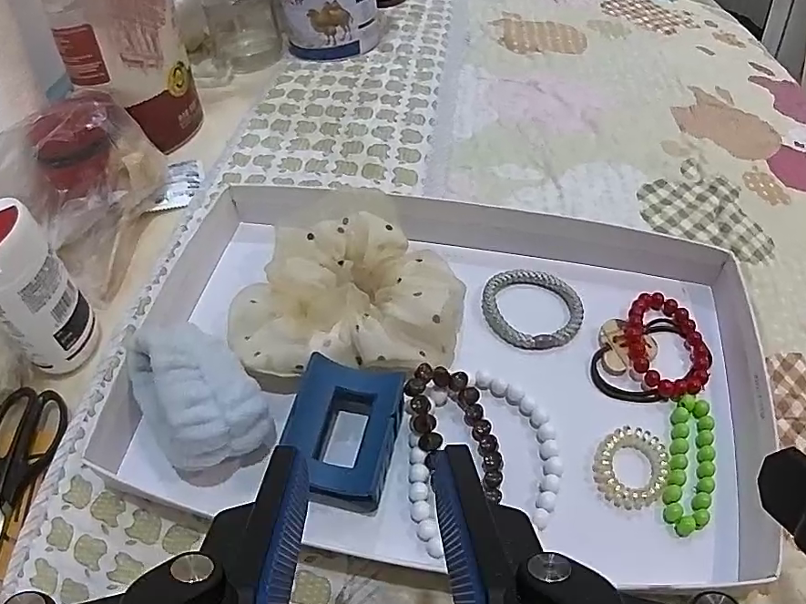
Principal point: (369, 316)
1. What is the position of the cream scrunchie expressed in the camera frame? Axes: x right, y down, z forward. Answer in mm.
(-14, -10, 296)
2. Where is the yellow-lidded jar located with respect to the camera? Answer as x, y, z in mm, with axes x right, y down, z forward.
(-204, -233, 337)
